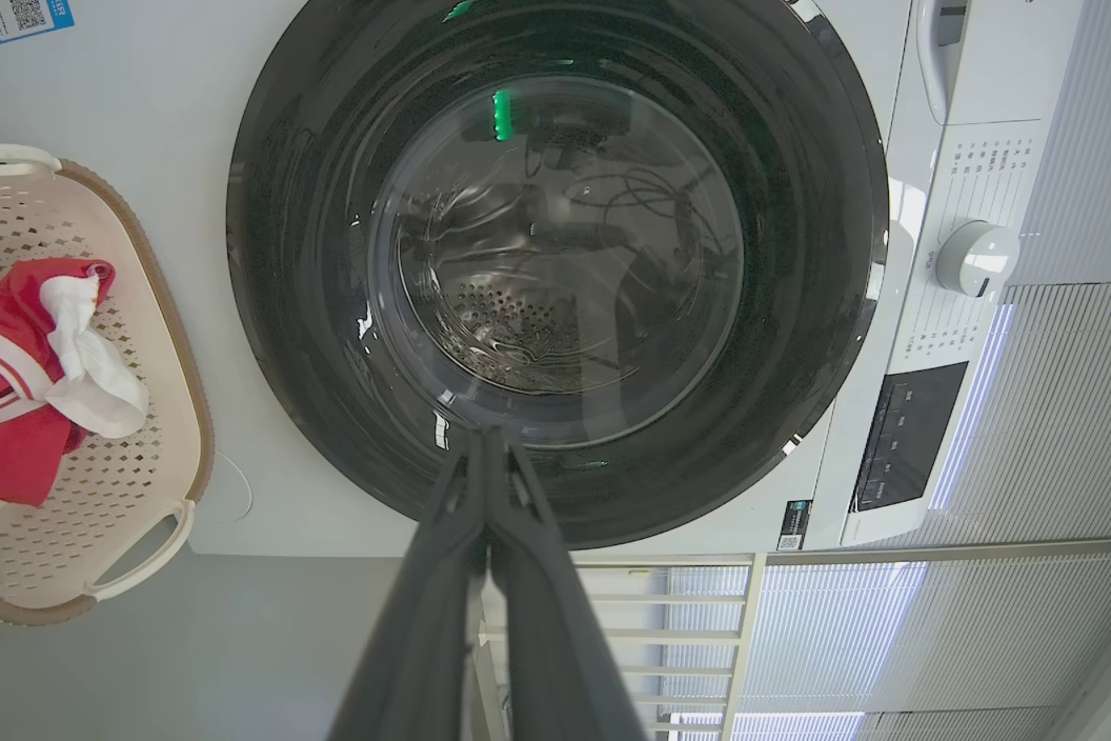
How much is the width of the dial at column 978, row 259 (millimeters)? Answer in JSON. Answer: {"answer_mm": 50}
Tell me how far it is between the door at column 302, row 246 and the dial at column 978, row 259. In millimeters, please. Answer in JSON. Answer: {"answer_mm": 479}
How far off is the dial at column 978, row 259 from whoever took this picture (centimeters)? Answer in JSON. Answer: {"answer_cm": 34.6}
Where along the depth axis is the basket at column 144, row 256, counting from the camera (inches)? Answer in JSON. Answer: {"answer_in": 15.7}
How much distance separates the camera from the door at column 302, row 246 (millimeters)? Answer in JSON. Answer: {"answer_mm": 366}
